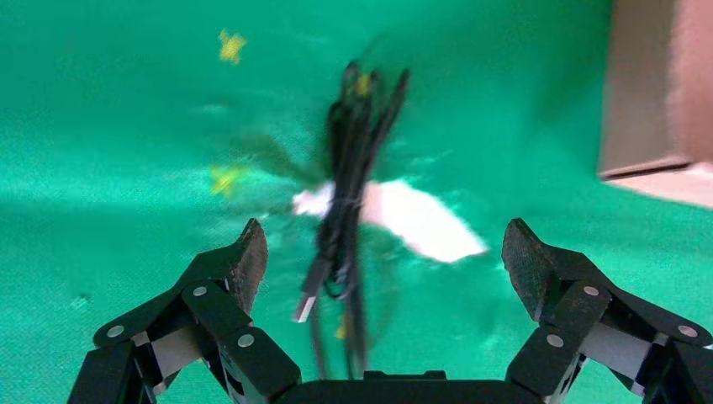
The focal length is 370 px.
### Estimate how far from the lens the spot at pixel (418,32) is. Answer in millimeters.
Approx. 245 millimeters.

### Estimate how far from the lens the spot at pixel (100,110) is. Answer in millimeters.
Approx. 216 millimeters.

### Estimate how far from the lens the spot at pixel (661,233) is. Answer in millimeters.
Approx. 269 millimeters.

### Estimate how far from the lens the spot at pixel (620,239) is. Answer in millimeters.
Approx. 261 millimeters.

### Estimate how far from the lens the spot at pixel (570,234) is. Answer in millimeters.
Approx. 254 millimeters.

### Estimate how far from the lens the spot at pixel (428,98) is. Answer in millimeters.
Approx. 242 millimeters.

